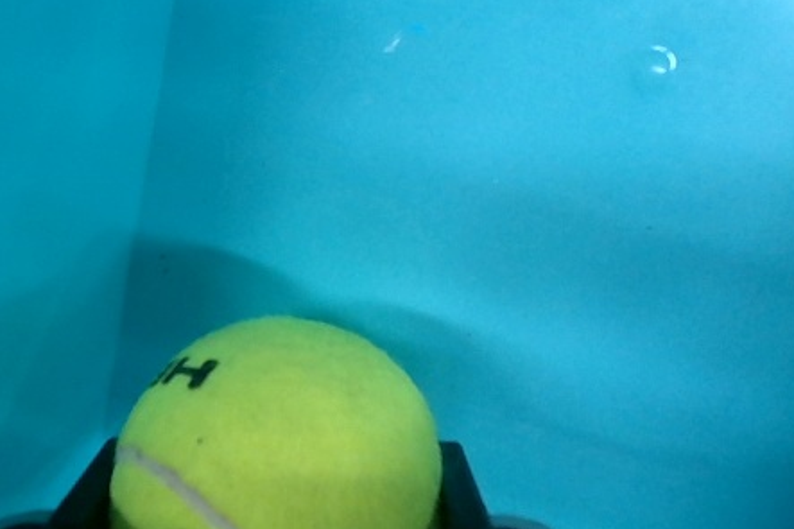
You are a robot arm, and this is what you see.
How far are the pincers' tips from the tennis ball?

2.1 in.

